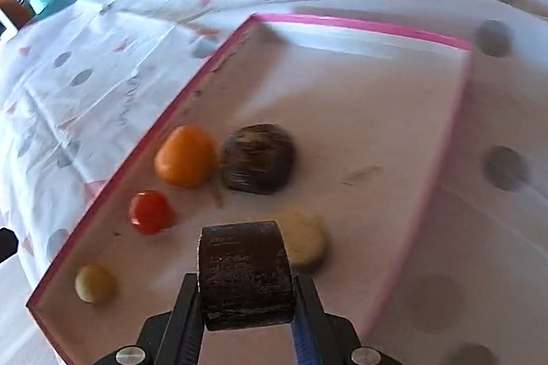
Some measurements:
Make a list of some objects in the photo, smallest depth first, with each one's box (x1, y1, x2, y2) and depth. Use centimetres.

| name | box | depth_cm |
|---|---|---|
| dark brown round object | [198, 221, 296, 331] | 11.0 |
| beige round object | [273, 210, 329, 272] | 18.2 |
| beige round object | [75, 264, 119, 306] | 21.6 |
| dark brown round object | [221, 124, 296, 194] | 21.9 |
| red cherry tomato | [128, 190, 174, 235] | 23.2 |
| orange fruit | [154, 125, 217, 188] | 23.2 |

